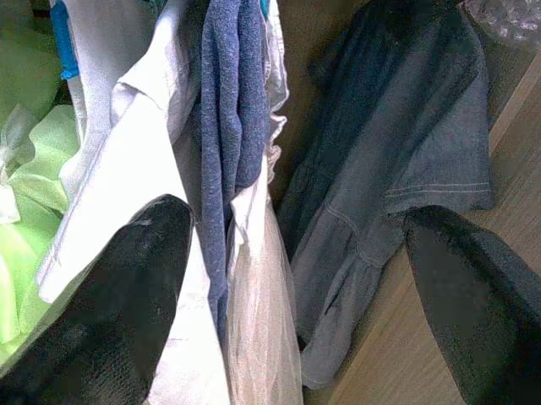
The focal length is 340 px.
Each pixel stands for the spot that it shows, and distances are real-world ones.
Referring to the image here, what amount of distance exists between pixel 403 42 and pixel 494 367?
378 millimetres

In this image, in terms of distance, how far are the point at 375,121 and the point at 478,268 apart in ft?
1.11

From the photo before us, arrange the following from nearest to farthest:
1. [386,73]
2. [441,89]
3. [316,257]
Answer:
[441,89]
[386,73]
[316,257]

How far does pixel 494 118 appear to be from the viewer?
0.29 m

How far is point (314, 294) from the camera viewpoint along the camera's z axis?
496mm

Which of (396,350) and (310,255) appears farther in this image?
(310,255)

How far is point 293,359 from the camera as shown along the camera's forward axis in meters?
0.41

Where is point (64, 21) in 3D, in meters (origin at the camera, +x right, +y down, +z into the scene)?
(-0.132, -0.113, 0.217)

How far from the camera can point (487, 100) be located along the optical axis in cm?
28.8

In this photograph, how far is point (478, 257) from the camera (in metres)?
0.07

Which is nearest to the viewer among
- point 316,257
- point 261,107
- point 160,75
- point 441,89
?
point 160,75

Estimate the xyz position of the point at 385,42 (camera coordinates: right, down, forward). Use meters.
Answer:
(0.135, -0.188, 0.409)

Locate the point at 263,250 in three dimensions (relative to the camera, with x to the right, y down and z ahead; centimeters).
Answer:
(-0.9, 5.2, 34.8)

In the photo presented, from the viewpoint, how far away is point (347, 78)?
48.2 centimetres

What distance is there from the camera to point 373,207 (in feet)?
1.30

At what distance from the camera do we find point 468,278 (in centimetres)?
7.0

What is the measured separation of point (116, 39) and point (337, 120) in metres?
0.32

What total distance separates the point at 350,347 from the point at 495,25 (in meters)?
0.42

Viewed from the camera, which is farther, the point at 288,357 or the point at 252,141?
the point at 288,357

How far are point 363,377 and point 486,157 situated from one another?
0.32m

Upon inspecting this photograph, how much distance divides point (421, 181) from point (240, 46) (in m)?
0.20

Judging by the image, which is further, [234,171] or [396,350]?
[396,350]

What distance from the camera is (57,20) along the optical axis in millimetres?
216
